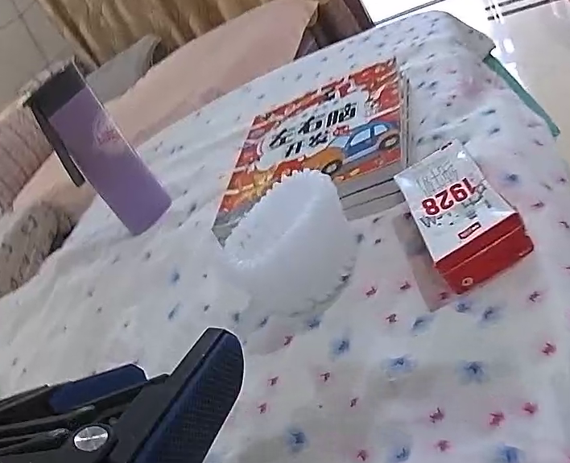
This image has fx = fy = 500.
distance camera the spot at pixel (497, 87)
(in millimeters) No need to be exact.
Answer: 397
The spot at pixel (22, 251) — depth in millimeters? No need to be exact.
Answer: 1681
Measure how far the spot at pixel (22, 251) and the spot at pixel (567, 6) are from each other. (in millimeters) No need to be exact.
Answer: 2189
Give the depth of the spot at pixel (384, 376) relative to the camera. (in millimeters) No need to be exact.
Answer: 235
